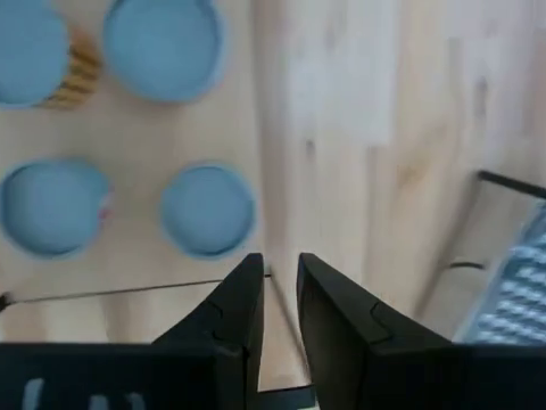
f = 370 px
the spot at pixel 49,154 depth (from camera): 11.3 inches
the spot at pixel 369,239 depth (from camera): 13.8 inches
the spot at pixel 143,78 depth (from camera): 7.8 inches
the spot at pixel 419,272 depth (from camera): 14.4 inches
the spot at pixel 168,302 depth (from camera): 13.1 inches
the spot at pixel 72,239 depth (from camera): 9.1 inches
